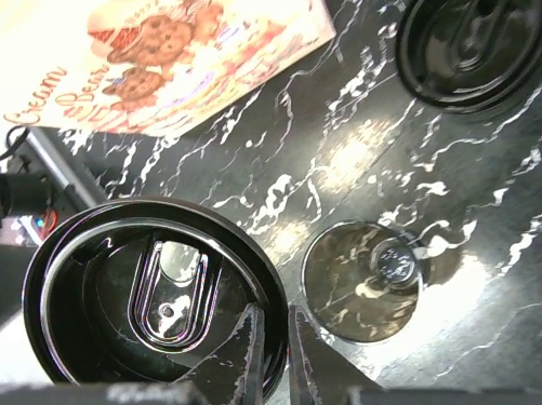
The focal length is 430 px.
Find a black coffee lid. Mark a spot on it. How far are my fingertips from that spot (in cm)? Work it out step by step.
Where the fingertips would meet: at (277, 312), depth ≈ 14.9 cm
Black coffee lid: at (468, 48), depth ≈ 26.4 cm
Ahead = object depth - fingertip depth = 26.4 - 14.9 = 11.5 cm
Right of the fingertips ≈ 11.9 cm
Down from the fingertips ≈ -15.1 cm
Total distance = sqrt(ahead^2 + right^2 + down^2) = sqrt(11.5^2 + 11.9^2 + (-15.1)^2) = 22.4 cm
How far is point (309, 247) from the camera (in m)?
0.38
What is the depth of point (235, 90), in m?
0.40
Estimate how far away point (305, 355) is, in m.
0.10
